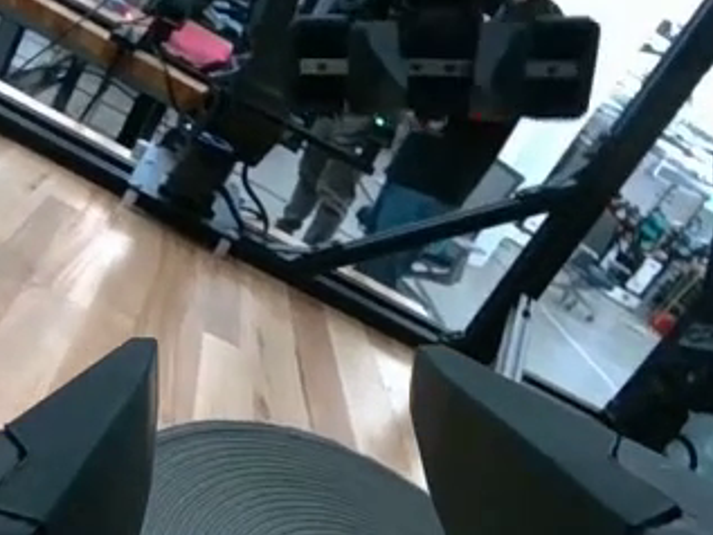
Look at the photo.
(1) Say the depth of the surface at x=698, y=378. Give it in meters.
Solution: 0.913
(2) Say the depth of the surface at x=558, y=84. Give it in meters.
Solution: 0.475
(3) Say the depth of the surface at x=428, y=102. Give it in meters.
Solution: 0.474
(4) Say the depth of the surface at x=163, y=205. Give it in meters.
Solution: 0.734
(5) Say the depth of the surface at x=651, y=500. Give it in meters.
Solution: 0.067
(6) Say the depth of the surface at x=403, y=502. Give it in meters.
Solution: 0.507
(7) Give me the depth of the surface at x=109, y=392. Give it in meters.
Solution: 0.081
